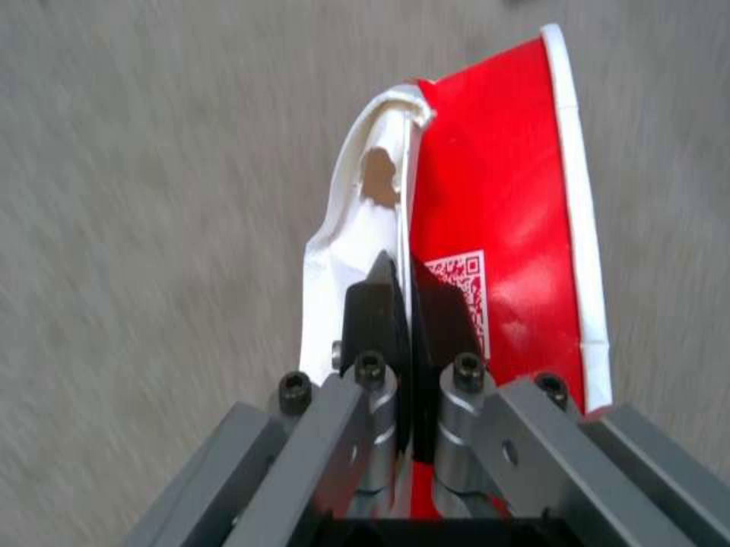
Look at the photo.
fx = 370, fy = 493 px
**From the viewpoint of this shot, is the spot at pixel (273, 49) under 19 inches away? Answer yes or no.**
Yes.

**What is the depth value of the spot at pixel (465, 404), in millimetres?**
88 millimetres.

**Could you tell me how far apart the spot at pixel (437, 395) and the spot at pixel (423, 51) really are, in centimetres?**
15.2 centimetres.

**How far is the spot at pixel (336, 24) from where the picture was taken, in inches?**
7.9 inches.

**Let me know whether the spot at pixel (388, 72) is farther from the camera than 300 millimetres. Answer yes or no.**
No.

